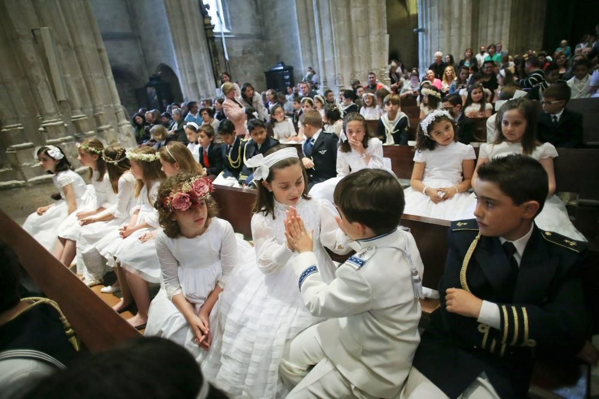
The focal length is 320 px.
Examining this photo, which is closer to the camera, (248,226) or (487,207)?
(487,207)

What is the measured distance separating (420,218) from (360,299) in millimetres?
1022

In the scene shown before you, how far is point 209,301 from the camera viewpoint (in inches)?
79.1

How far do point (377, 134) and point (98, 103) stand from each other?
5.02m

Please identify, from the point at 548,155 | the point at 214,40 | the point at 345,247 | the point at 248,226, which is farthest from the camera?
the point at 214,40

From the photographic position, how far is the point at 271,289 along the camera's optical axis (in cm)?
187

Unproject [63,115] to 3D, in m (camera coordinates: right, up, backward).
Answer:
(-3.88, 1.38, -5.30)

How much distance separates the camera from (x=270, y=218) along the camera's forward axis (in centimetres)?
204

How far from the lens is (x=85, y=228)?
331 centimetres

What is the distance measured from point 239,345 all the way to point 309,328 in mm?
374

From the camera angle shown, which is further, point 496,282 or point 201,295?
point 201,295

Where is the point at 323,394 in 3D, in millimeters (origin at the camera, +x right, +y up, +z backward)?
(96, -775, -1282)

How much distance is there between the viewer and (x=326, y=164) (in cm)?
409

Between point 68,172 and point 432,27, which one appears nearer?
point 68,172

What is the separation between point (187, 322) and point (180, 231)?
550 millimetres

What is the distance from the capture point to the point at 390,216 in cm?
123

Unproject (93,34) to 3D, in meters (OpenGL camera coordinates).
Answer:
(-3.71, 2.97, -5.83)

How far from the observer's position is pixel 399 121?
16.7ft

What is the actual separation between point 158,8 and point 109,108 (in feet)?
28.5

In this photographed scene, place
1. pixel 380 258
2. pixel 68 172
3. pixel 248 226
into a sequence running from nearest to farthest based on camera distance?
pixel 380 258
pixel 248 226
pixel 68 172

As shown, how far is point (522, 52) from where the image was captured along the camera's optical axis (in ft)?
63.7

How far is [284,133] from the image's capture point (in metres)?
6.41

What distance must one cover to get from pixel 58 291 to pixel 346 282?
5.66 feet
